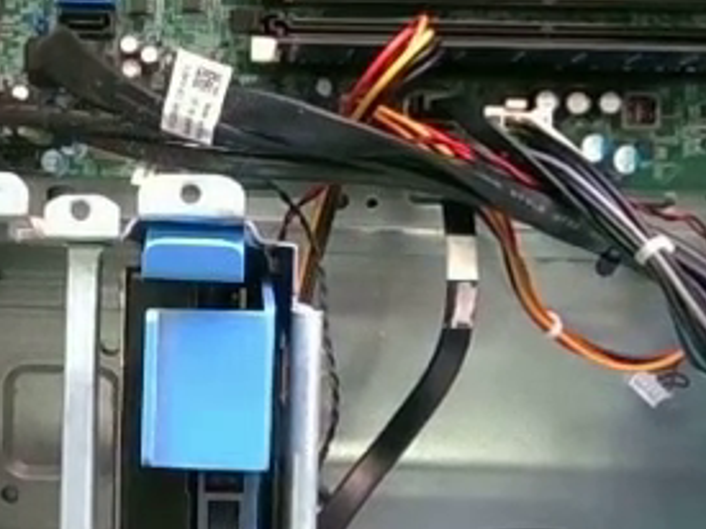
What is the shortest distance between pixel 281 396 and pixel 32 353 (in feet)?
0.527

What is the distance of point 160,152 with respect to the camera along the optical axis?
244 millimetres

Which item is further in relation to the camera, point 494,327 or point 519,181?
point 494,327

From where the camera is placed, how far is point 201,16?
0.993 ft

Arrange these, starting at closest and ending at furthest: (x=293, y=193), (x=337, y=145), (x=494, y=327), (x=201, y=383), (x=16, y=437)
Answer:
1. (x=201, y=383)
2. (x=337, y=145)
3. (x=293, y=193)
4. (x=16, y=437)
5. (x=494, y=327)

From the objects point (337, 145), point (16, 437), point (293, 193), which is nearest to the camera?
point (337, 145)

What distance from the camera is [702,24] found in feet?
1.035

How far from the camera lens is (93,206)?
161mm

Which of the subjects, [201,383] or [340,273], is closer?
[201,383]

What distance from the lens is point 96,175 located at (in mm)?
305

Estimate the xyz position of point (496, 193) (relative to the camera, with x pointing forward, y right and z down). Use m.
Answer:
(0.252, 0.033, -0.017)

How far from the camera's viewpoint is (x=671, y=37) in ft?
1.026

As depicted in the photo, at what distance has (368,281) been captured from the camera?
324mm

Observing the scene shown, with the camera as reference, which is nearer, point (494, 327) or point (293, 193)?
point (293, 193)

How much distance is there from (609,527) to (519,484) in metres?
0.031

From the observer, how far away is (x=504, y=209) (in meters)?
0.257

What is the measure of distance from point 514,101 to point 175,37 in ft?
0.326

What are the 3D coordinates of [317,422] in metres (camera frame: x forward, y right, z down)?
(0.179, -0.007, 0.028)

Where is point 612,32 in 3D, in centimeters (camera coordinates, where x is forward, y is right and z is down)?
(30.9, 7.3, -6.6)

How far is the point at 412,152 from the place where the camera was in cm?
23.9

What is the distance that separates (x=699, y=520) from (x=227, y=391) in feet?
0.735

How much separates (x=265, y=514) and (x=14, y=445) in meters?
0.162

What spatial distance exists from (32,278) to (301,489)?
165 mm
